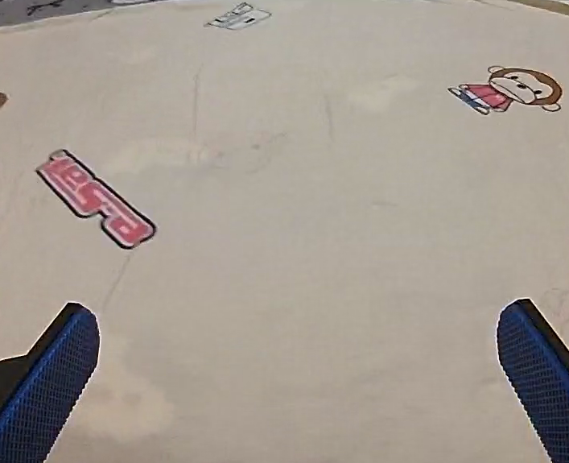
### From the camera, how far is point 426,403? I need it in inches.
8.4 in

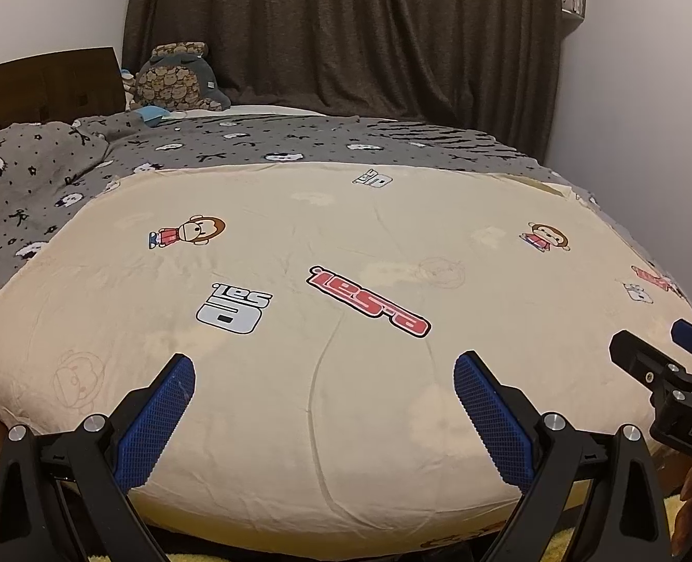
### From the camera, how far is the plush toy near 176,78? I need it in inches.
48.1 in

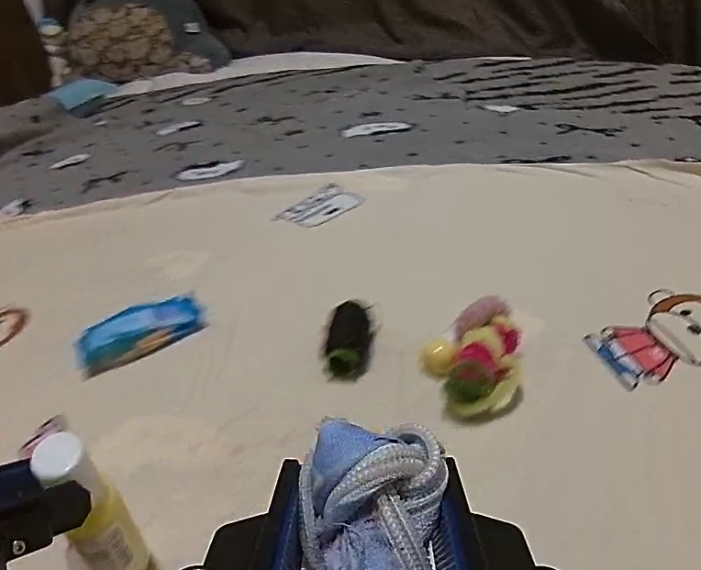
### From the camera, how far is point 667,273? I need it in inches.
14.9 in

